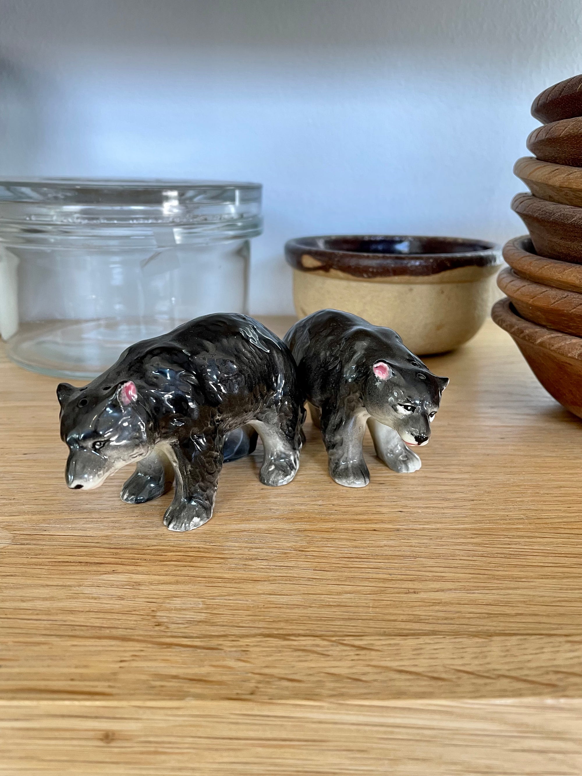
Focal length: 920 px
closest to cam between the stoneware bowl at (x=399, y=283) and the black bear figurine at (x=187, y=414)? The black bear figurine
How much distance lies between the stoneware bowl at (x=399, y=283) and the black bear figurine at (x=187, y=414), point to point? About 197 millimetres
